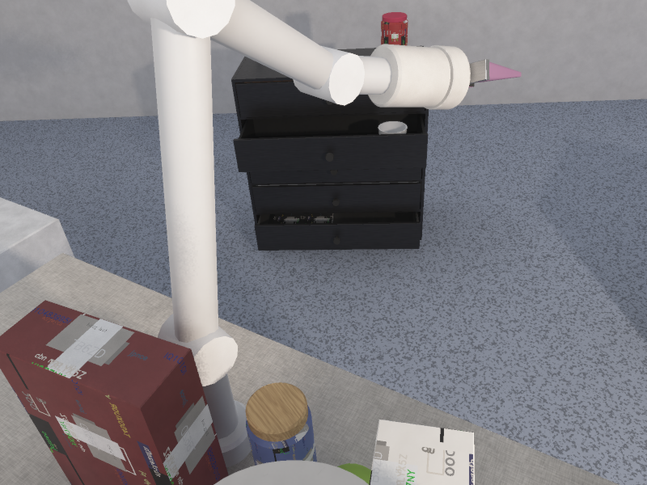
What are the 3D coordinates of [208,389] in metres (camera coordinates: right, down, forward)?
(-0.112, 0.143, 0.529)

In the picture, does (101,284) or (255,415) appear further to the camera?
(101,284)

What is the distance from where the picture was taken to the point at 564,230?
206.2cm

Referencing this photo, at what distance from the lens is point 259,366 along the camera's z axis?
0.699 meters

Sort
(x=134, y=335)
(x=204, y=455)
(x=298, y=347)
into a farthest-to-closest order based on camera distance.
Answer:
(x=298, y=347), (x=204, y=455), (x=134, y=335)

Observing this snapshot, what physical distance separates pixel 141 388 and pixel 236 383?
297mm

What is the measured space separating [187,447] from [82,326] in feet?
0.431

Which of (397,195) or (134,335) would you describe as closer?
(134,335)

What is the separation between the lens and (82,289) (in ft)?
2.786

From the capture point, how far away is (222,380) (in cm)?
53.8

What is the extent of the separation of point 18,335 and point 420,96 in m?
0.467

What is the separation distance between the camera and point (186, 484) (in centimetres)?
45.5

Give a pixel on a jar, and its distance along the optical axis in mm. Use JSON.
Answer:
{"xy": [280, 424], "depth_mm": 471}

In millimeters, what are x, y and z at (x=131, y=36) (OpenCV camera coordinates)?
(-1056, -1131, 2984)

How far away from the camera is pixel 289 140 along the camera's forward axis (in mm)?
1692

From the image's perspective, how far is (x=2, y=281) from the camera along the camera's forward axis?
4.796 feet

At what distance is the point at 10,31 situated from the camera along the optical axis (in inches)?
118.48

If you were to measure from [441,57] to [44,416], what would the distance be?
1.783 ft
